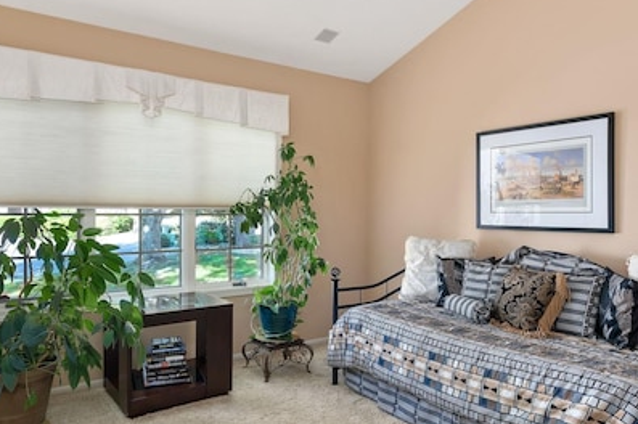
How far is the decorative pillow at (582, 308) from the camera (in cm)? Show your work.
Opposite edges: (586, 271), (574, 335)
True span ≈ 37.0 cm
Apparent span = √((586 − 574)² + (335 − 271)²) = 65 px
Focal length ≈ 490 px
Depth = focal length × true span ÷ apparent span = 490 × 37.0 ÷ 65 = 278.9 cm
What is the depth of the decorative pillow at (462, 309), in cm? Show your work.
Opposite edges: (442, 299), (490, 315)
True span ≈ 31.9 cm
Apparent span = √((490 − 442)² + (315 − 299)²) = 51 px
Depth = focal length × true span ÷ apparent span = 490 × 31.9 ÷ 51 = 306.5 cm
